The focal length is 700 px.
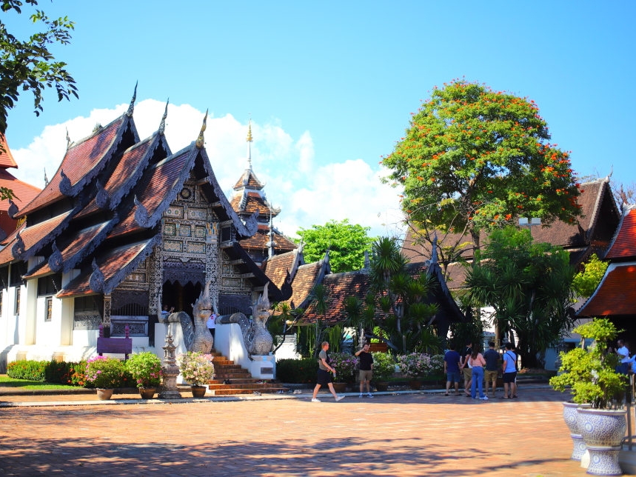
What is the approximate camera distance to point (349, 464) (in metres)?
8.51

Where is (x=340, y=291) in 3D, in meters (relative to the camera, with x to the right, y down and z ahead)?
(0.92, 2.12, 28.12)

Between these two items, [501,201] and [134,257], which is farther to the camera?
[501,201]

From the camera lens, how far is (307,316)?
27.8 metres

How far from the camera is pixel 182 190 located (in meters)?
23.5

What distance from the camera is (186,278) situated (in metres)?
23.3

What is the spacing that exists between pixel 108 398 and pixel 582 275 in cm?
2265

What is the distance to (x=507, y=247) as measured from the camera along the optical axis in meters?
29.0

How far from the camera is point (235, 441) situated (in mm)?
10345

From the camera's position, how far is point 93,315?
2182cm

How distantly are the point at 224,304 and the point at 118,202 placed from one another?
16.4 ft

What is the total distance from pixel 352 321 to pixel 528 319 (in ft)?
25.3

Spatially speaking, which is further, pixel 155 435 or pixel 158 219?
pixel 158 219

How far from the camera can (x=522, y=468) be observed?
818 cm

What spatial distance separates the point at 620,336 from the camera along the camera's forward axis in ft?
73.6

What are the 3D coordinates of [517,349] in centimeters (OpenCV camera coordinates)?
(856, 474, 3005)

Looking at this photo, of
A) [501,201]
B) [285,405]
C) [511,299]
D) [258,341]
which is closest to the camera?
[285,405]

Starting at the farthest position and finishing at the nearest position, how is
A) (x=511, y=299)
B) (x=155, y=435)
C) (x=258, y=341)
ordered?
1. (x=511, y=299)
2. (x=258, y=341)
3. (x=155, y=435)

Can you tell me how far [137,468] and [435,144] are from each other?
2721 cm

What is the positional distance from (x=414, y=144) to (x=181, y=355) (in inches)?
724

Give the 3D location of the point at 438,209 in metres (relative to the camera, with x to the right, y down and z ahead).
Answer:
(5.80, -1.37, 33.72)

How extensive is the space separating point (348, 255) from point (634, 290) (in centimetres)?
3259

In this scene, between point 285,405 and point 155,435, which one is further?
point 285,405
